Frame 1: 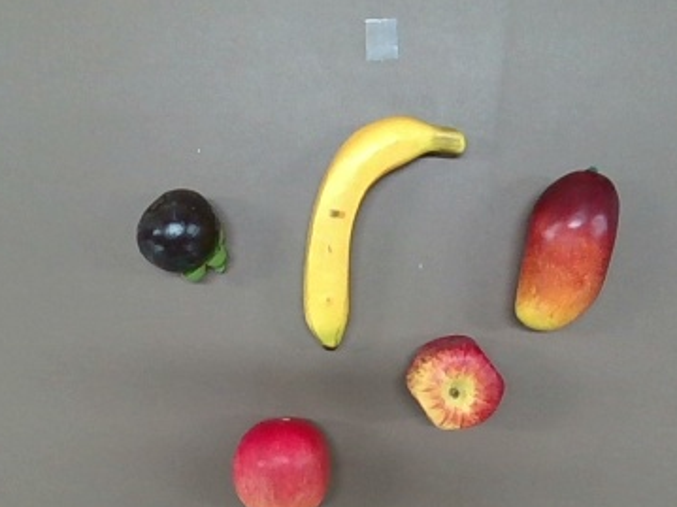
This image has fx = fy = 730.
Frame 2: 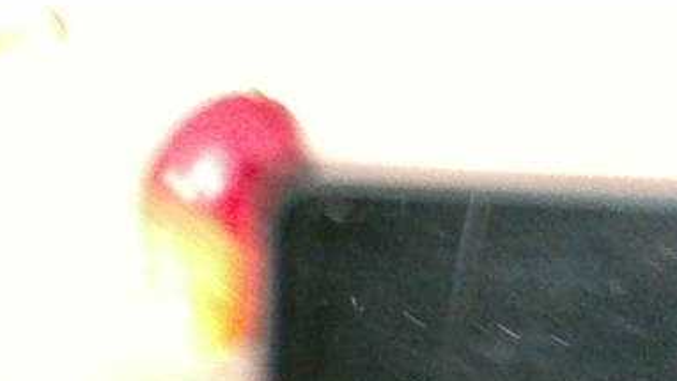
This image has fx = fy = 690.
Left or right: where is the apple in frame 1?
right
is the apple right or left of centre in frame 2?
left
